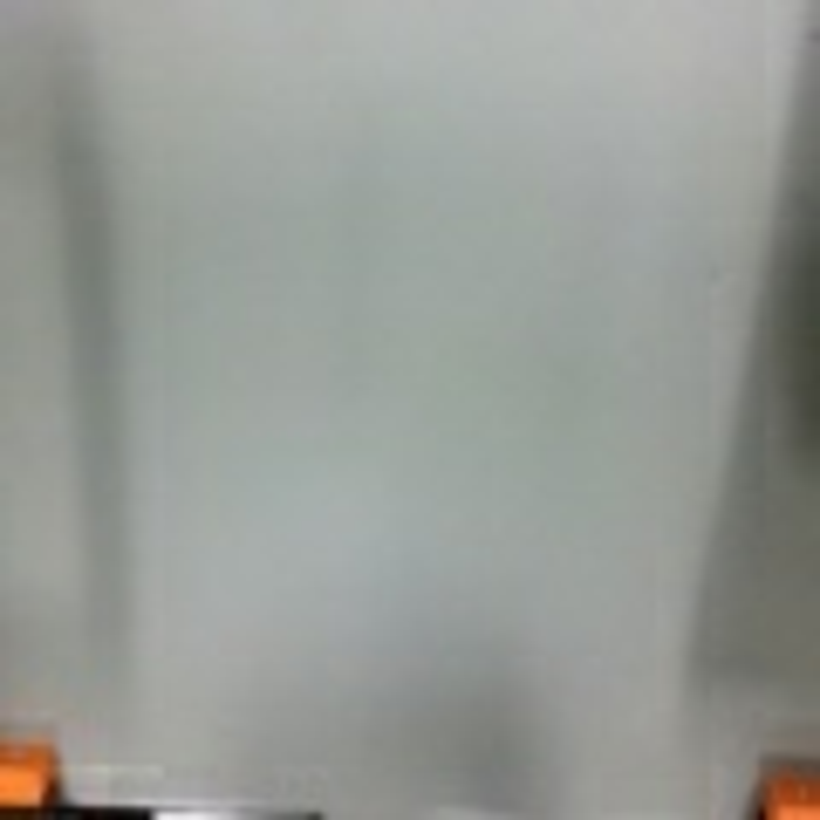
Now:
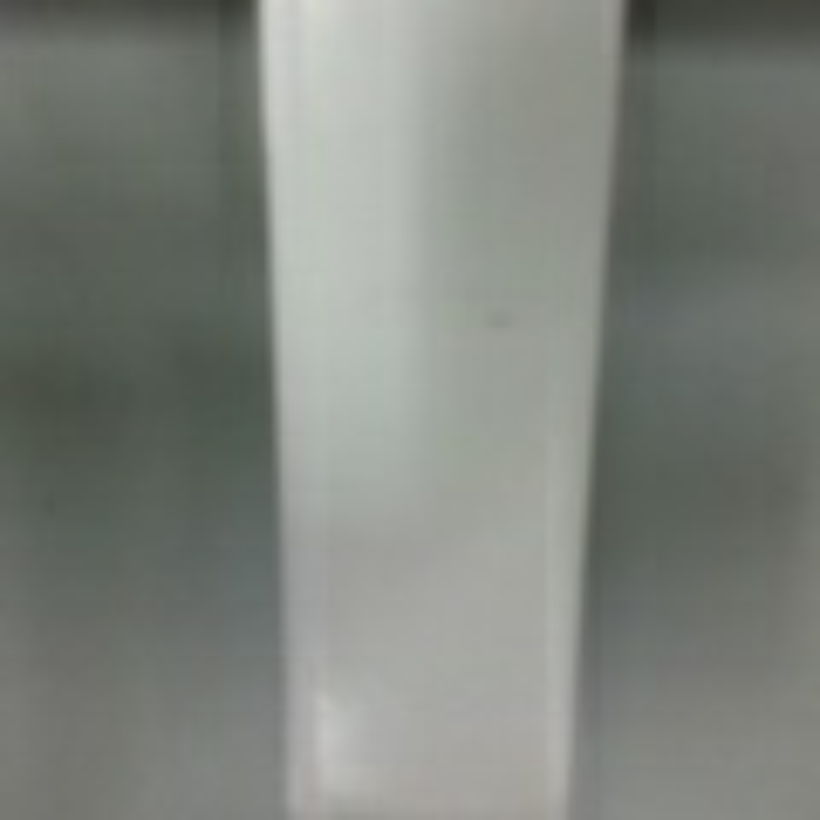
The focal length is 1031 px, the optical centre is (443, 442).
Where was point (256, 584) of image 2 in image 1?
out of view
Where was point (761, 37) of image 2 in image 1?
out of view
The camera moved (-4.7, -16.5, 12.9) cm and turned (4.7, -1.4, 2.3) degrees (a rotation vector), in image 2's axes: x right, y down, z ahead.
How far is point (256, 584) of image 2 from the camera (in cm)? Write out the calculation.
Same point in image 1: out of view, so can't triangulate
Estimated depth ≈ 15.0 cm
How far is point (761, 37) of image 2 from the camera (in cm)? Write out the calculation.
Same point in image 1: out of view, so can't triangulate
Estimated depth ≈ 13.2 cm
